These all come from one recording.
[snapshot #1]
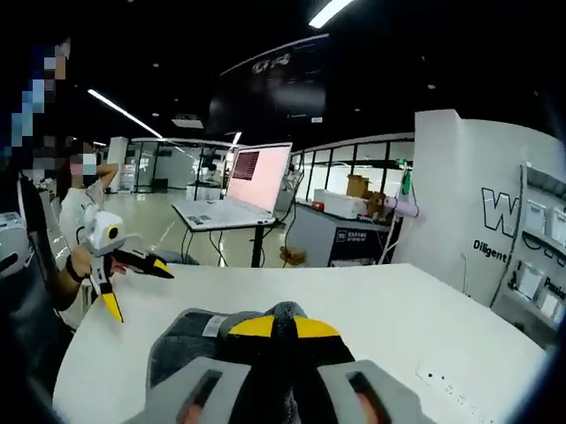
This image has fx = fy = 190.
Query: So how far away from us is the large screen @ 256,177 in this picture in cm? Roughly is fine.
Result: 63
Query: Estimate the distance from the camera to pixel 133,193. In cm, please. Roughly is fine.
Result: 460
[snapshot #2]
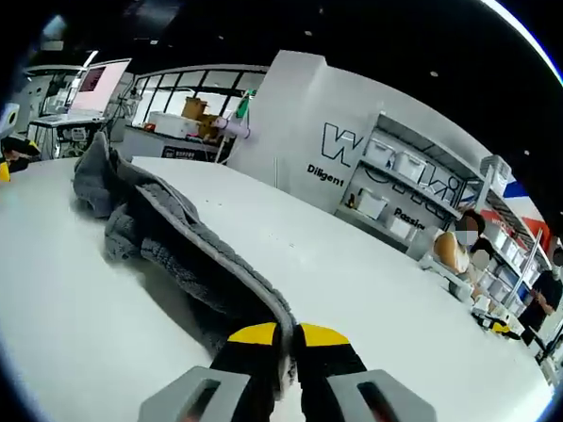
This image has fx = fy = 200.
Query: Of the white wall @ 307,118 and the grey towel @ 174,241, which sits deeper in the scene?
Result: white wall
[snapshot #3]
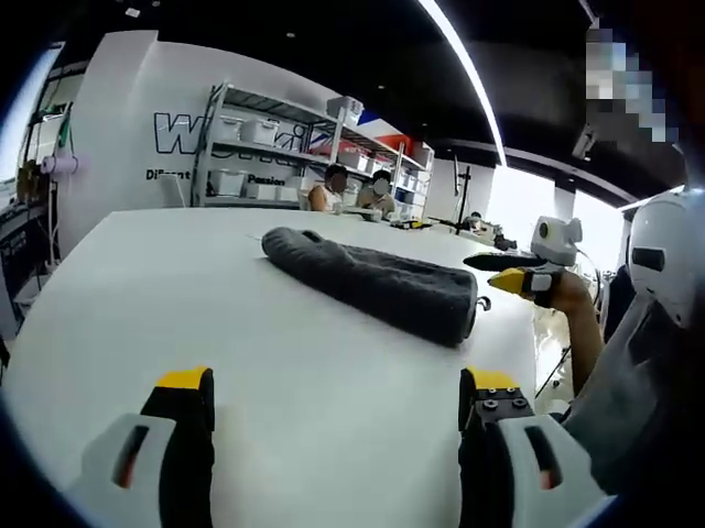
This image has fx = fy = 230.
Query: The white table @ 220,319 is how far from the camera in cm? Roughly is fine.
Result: 20
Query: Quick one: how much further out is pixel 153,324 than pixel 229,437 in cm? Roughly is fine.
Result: 7
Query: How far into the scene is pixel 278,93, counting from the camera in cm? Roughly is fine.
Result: 228
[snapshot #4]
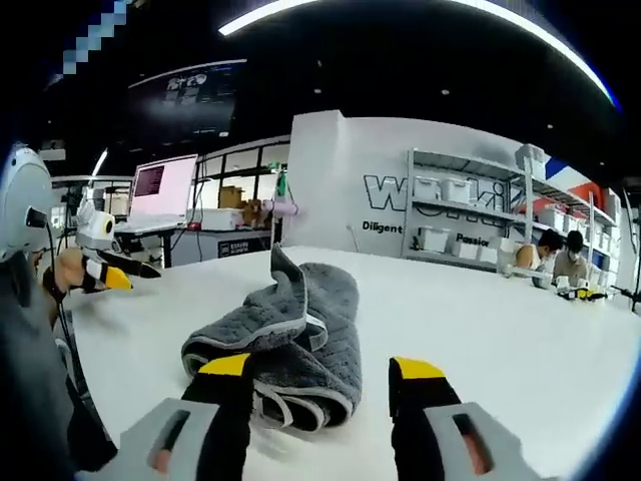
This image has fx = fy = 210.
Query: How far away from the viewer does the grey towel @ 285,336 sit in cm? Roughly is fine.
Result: 15
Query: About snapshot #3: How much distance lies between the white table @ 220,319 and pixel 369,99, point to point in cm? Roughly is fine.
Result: 411
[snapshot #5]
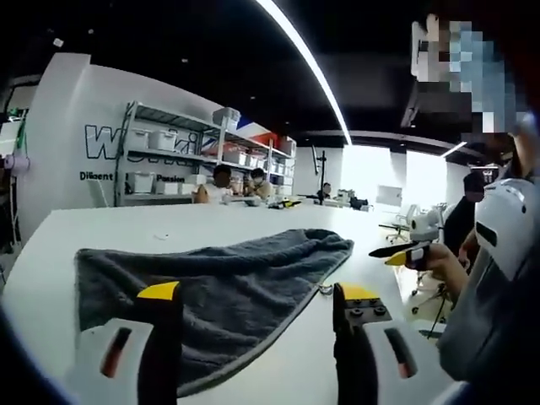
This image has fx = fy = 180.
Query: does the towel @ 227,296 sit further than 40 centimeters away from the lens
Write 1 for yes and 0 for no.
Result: 0
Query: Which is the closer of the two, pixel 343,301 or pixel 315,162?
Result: pixel 343,301
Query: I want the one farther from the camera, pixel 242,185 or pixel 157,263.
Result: pixel 242,185
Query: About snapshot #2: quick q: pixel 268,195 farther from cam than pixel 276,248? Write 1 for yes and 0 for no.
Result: 1
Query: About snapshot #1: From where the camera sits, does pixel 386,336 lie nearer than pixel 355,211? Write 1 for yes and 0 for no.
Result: 1
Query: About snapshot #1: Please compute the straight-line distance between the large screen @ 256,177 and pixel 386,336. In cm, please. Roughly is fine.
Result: 61
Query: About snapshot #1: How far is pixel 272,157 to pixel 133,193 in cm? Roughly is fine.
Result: 645
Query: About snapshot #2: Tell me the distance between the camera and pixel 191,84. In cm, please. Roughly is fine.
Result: 374
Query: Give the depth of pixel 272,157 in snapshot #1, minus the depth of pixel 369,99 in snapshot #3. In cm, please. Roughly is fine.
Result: -257
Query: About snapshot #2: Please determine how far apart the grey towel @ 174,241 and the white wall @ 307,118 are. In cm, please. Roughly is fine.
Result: 272
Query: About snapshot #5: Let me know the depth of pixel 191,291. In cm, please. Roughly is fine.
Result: 21
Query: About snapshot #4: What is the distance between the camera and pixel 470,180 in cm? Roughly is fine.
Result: 212
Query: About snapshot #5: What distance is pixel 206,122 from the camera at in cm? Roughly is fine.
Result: 244
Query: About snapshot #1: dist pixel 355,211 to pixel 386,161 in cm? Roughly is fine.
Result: 201
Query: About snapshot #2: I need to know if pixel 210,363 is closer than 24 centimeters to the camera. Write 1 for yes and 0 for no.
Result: 1
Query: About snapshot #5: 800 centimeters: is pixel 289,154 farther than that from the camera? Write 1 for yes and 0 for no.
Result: 0
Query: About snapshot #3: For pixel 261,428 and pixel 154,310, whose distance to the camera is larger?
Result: pixel 154,310
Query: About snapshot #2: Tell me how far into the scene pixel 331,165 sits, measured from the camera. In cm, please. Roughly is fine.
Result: 251
